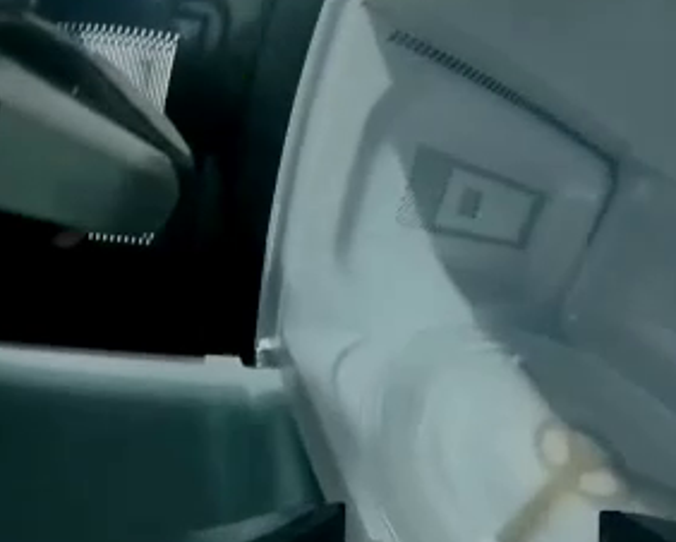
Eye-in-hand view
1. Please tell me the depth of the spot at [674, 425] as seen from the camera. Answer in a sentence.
From where the picture was taken, the spot at [674, 425] is about 179mm away.
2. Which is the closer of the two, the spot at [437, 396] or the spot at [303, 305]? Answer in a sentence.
Out of the spot at [437, 396] and the spot at [303, 305], closest to the camera is the spot at [437, 396].
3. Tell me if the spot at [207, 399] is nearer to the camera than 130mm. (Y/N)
N
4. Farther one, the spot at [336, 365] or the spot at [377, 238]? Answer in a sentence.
Depth comparison of the spot at [336, 365] and the spot at [377, 238]: the farther is the spot at [377, 238].
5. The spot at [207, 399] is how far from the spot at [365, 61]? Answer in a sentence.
In the real scene, the spot at [365, 61] and the spot at [207, 399] are separated by 202mm, point to point.
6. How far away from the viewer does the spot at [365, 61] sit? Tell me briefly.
From the lens, the spot at [365, 61] is about 168mm away.
